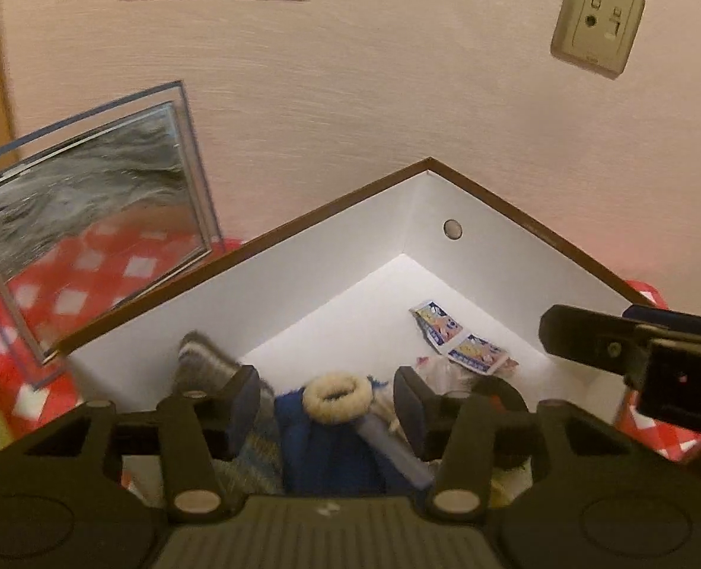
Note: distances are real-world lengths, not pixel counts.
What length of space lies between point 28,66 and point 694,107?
69.0 centimetres

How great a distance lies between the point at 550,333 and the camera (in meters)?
0.149

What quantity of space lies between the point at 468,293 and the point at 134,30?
0.397 metres

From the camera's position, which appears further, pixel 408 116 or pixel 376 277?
pixel 376 277

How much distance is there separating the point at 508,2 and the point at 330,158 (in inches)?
8.60

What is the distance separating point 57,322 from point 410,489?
0.908ft

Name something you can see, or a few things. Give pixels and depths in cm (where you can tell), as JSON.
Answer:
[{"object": "white box", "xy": [315, 271], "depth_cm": 34.8}, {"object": "cream fluffy hair tie", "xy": [338, 396]}, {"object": "blue cloth", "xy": [325, 450], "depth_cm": 28.1}]

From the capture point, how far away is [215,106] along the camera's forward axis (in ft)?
1.177

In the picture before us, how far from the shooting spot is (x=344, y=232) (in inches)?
13.66

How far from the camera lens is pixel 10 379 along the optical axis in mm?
276

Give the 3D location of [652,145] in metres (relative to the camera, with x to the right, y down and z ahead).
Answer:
(0.332, -0.147, 0.385)

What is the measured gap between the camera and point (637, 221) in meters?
0.455

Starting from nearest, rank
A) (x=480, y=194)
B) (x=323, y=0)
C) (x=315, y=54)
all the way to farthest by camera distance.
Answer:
(x=323, y=0)
(x=315, y=54)
(x=480, y=194)

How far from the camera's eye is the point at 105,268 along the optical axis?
1.010ft

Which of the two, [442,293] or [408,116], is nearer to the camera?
[408,116]

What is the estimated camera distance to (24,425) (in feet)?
0.835

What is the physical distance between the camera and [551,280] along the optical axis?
0.357 meters

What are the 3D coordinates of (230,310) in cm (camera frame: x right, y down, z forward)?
(-8.1, 1.8, 29.3)
